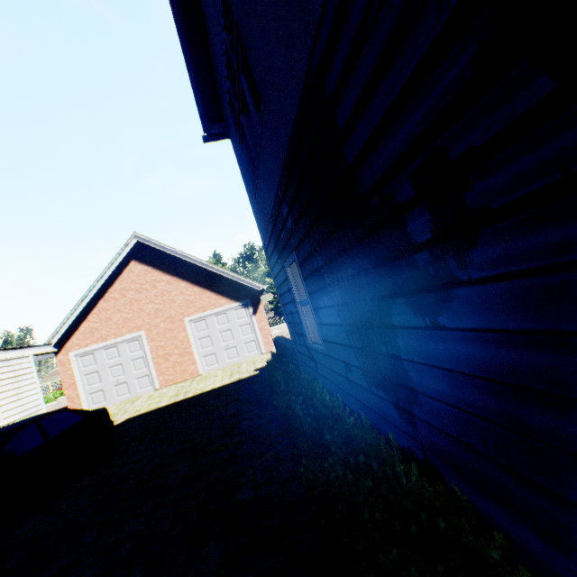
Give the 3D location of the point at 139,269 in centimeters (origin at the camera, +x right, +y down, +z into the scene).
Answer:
(-768, -100, 1485)

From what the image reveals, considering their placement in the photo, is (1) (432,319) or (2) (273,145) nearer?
(1) (432,319)

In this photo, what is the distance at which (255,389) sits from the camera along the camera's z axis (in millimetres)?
9578

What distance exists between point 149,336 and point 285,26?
14.8 meters

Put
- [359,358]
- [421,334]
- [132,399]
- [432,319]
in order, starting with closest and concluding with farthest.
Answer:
[432,319], [421,334], [359,358], [132,399]

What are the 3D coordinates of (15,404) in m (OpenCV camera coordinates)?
(-10.04, 4.27, 10.62)

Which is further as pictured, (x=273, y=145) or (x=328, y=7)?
(x=273, y=145)

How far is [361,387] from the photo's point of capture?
320 centimetres

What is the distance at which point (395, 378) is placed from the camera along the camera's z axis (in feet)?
7.61

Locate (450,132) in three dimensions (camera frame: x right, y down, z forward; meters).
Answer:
(0.66, -0.64, 1.18)

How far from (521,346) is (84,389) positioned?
1733 cm

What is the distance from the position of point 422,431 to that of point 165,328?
14562 millimetres

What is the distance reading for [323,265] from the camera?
124 inches

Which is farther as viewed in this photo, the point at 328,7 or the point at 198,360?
the point at 198,360

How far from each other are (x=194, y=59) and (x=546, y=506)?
888cm

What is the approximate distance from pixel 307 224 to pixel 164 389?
13801mm

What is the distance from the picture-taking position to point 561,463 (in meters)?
1.13

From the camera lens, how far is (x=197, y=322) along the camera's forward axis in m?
15.0

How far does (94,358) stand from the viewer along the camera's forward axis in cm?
1412

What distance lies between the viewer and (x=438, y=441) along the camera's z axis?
1.96 m

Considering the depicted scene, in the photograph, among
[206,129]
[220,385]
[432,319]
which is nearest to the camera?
[432,319]

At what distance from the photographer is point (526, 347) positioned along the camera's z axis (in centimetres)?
113

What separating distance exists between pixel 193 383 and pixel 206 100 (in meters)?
11.4
